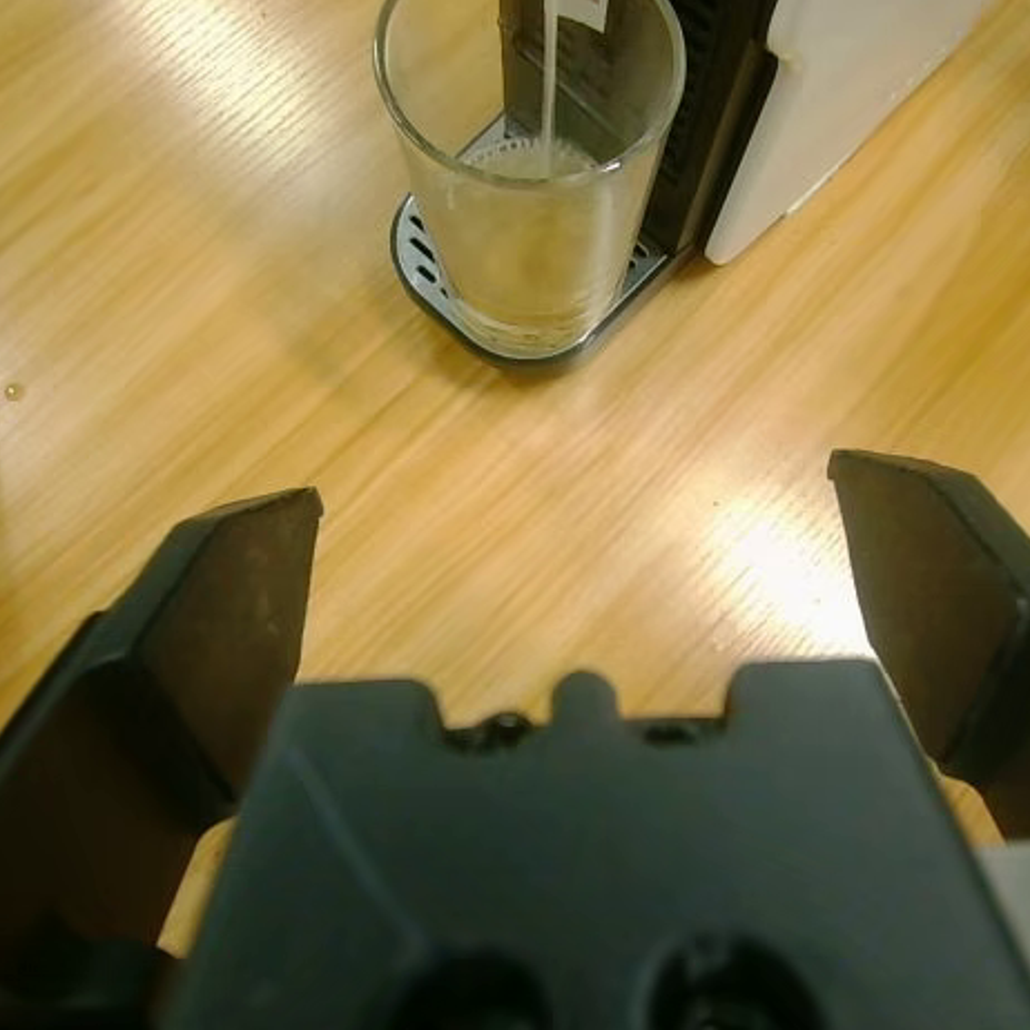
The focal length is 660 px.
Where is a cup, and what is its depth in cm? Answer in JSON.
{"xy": [531, 132], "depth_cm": 23.2}
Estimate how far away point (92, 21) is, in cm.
27.0
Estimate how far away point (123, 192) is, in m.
0.256
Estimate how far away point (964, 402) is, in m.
0.263
